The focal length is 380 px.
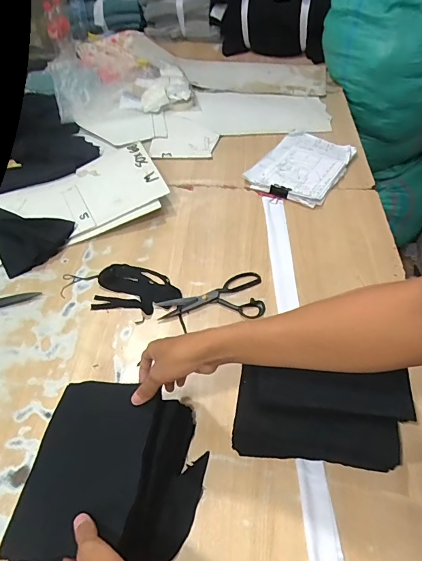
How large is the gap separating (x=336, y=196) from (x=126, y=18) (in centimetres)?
146.9

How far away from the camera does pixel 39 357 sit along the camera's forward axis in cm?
69.7

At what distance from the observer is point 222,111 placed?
1.321 m

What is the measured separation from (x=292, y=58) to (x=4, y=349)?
1.596 meters

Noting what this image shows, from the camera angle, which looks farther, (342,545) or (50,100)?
(50,100)

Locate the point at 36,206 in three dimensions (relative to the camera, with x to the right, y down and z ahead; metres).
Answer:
(-0.444, -0.189, 0.967)

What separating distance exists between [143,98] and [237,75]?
386 mm

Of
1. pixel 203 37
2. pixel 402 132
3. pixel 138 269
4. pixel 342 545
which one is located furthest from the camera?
pixel 203 37

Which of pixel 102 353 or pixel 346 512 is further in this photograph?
pixel 102 353

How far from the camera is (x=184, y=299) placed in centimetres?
75.8

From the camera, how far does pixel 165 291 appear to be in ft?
2.582

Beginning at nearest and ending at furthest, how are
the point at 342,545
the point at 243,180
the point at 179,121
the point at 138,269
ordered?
1. the point at 342,545
2. the point at 138,269
3. the point at 243,180
4. the point at 179,121

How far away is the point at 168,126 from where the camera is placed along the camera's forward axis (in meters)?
1.229

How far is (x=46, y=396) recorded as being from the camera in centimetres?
65.1

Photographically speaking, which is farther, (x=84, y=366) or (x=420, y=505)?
(x=84, y=366)

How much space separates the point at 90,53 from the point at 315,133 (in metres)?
0.971

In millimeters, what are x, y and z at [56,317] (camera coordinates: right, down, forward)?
(-306, 73, 752)

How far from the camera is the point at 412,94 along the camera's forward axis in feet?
4.040

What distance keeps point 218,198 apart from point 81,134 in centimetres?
52.1

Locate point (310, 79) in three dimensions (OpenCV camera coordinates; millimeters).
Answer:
(376, -762, 1438)

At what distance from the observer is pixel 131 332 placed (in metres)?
0.728

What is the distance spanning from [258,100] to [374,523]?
1.278 metres

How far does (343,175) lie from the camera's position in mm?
1023
